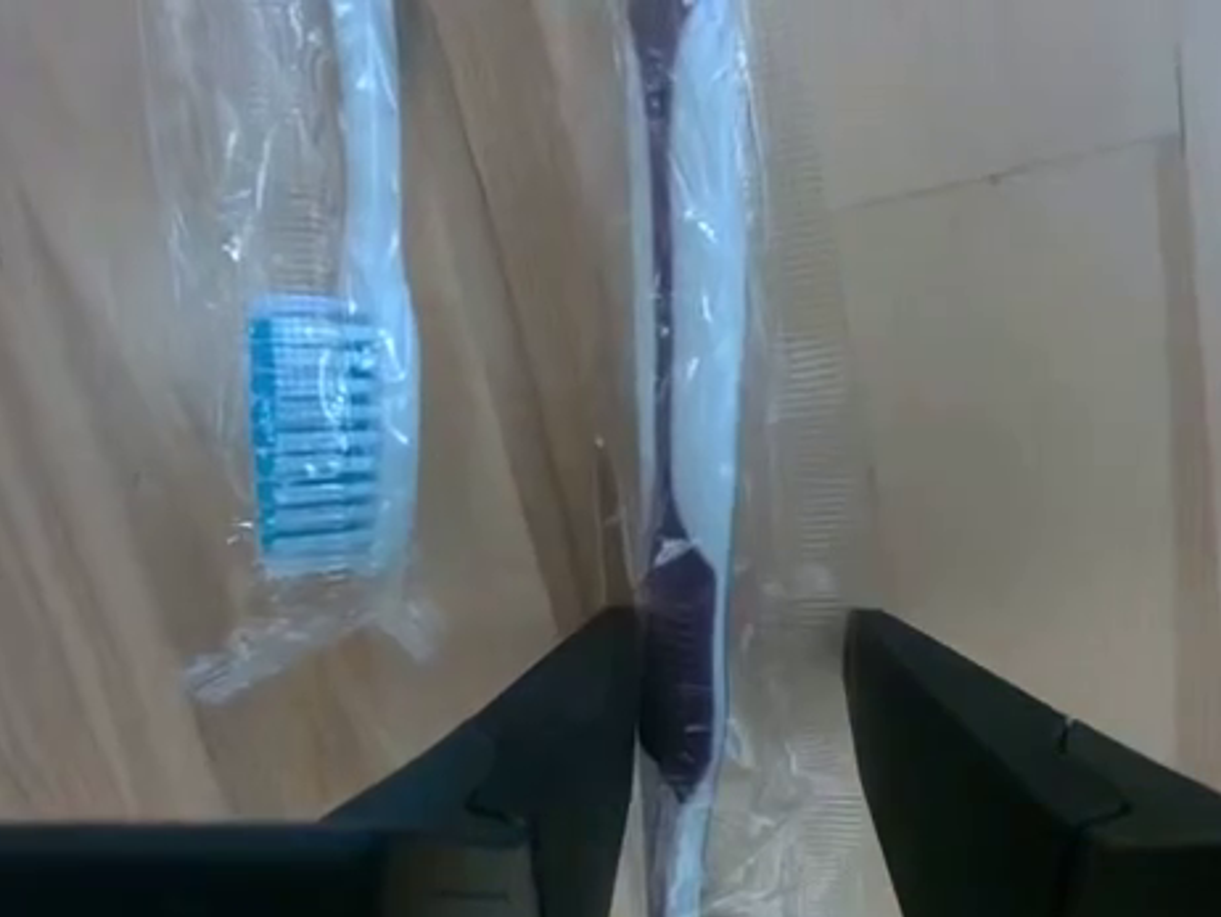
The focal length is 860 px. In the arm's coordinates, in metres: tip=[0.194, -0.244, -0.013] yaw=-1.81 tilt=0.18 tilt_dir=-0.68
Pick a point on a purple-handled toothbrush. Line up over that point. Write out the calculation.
Purple-handled toothbrush: pixel (677, 397)
Going straight down, the gripper lands at: (744, 609)
Error right in the picture: about -0.009 m
Error up in the picture: about 0.030 m
Picture right, in the arm's axes = (cos(yaw), sin(yaw)) = (cos(-1.81), sin(-1.81)) = (-0.237, -0.972)
Picture up, in the arm's axes = (-sin(yaw), cos(yaw)) = (0.972, -0.237)
Move = error right * picture right + error up * picture up = -0.009 * (-0.237, -0.972) + 0.030 * (0.972, -0.237) = (0.031, 0.002) m
Target = tip + move = (0.194, -0.244) + (0.031, 0.002) = (0.225, -0.242) m
Distance to move = sqrt(0.031^2 + 0.002^2) = 0.031 m
Lined up before moving (within 0.02 m)? 0.031 >= 0.02, so no
